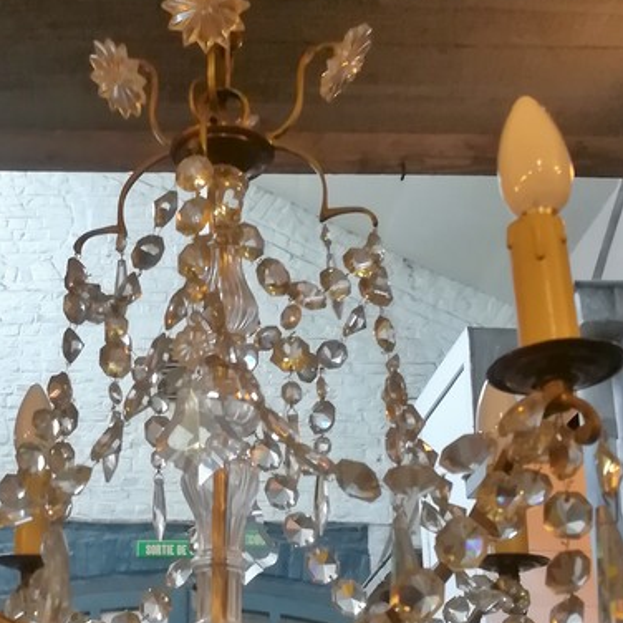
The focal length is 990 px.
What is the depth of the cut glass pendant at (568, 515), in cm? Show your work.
Endpoints: (567, 489), (567, 540)
Real size ≈ 2.2 cm
Size in pixels = 540 - 489 = 51 px
Distance = focal length * real size / size in pixels = 990 * 2.2 / 51 = 42.7 cm
